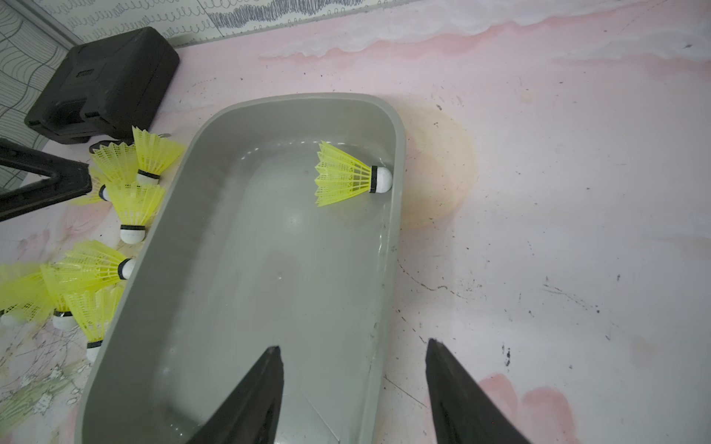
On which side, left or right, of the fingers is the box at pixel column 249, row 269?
Left
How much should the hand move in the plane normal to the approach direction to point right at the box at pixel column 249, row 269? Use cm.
11.9 centimetres to the left and 8.8 centimetres down
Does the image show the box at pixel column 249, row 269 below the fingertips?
No
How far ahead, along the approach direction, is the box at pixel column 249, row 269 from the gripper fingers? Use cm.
16.5 centimetres
